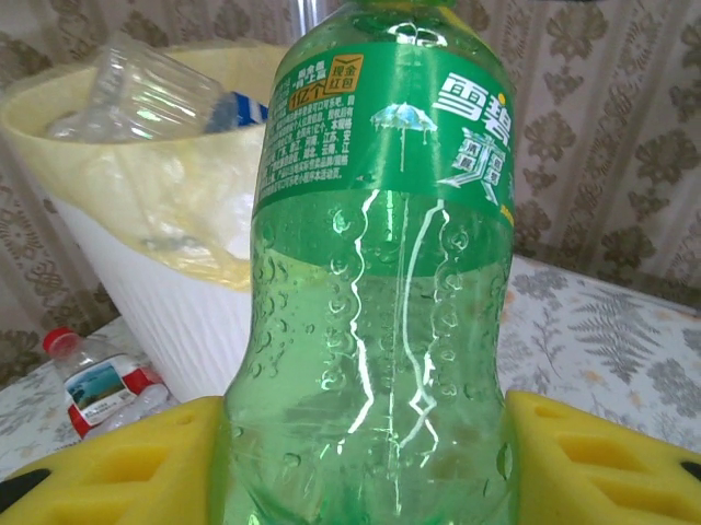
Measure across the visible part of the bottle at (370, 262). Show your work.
Real size ≈ 5.4 cm
Endpoints: (252, 262), (509, 262)
Size in pixels = 509 − 252 = 257 px
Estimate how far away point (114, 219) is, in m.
0.257
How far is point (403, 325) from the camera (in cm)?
7.5
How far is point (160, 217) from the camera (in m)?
0.251
